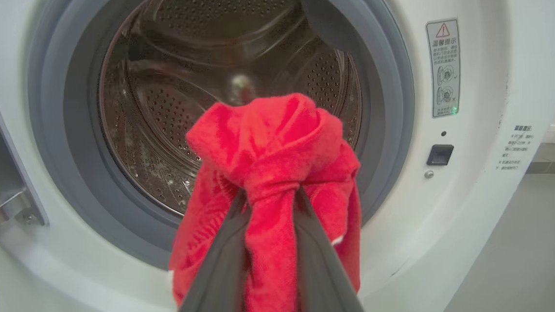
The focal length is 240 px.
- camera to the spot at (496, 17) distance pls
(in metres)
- Approximately 0.176 m.
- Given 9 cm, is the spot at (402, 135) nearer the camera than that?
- No.
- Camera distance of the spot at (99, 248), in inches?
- Approximately 9.6 in.
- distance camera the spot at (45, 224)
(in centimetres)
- Approximately 22.5 cm.
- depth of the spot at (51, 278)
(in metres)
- Approximately 0.236 m.
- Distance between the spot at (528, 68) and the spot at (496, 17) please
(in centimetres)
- Approximately 5.4 cm.
